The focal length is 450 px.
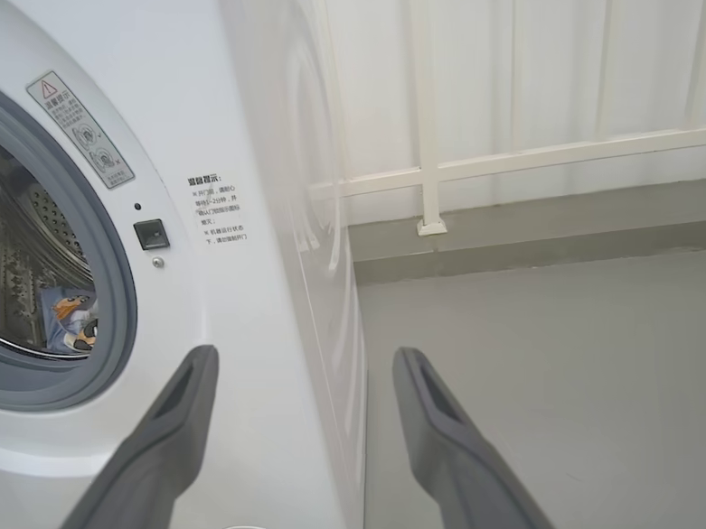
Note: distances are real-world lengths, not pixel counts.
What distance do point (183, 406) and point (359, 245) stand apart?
3.349 ft

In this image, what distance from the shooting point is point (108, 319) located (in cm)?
34.5

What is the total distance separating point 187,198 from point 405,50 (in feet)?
2.576

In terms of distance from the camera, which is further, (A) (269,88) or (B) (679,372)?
(B) (679,372)

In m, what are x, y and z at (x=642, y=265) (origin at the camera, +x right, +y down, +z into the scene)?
(0.581, 0.004, 0.956)

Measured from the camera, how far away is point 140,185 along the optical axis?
0.293 m

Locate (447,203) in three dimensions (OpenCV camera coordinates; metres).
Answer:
(0.232, -0.150, 1.140)

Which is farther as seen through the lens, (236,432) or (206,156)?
(236,432)

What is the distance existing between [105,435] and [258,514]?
0.177 m

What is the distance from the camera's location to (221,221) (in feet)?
0.933

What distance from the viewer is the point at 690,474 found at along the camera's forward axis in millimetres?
558

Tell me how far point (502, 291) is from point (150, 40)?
854 mm

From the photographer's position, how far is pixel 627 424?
2.090 feet

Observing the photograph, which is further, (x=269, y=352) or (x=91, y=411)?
(x=91, y=411)

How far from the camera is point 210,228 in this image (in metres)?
0.286

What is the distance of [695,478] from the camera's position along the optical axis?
0.551 meters

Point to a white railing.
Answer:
[573, 147]

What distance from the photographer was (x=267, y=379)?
34.2 centimetres
